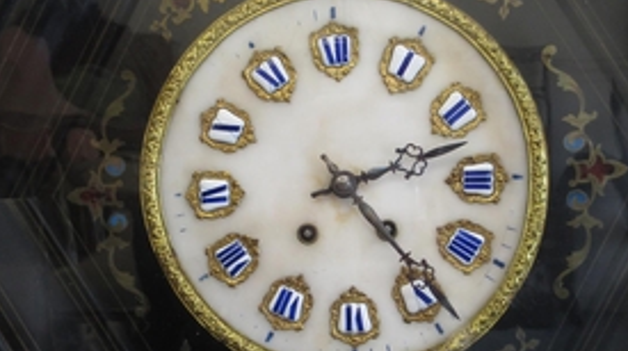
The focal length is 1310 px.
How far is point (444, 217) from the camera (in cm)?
79.8
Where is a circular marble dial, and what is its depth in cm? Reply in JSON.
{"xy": [343, 178], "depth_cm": 79.8}
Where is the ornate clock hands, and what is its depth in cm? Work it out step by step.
Position in the image: (382, 231)
Endpoints: (327, 156), (457, 320)
Apparent size = √((457 - 327)² + (320 - 156)²) = 209 px
Physical size ≈ 12.7 cm
Distance = focal length × physical size / apparent size = 1310 × 12.7 / 209 = 79.6 cm
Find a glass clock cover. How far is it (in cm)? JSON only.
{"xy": [350, 181], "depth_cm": 79.8}
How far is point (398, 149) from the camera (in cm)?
80.0
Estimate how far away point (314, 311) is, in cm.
80.3
